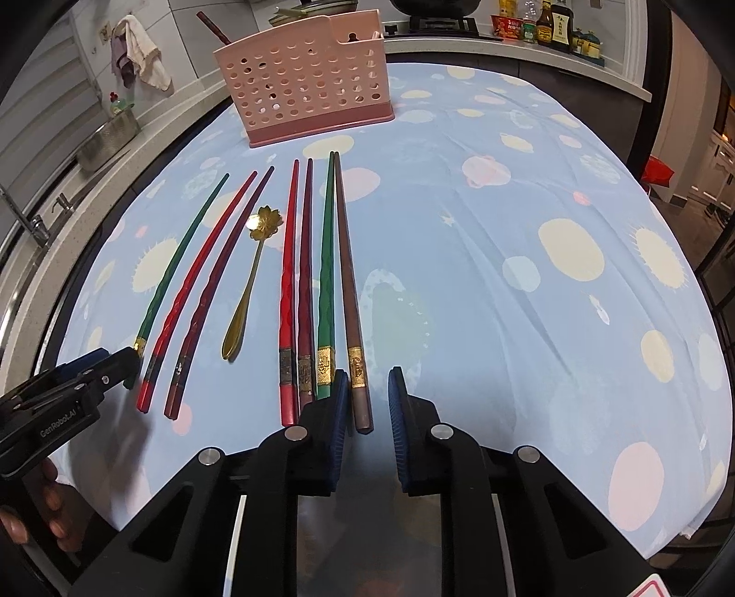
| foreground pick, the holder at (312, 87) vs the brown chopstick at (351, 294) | the brown chopstick |
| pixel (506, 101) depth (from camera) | 11 inches |
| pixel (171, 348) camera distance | 6 inches |
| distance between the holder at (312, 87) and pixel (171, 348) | 11 inches |
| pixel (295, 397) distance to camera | 5 inches |
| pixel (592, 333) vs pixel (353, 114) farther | pixel (353, 114) |
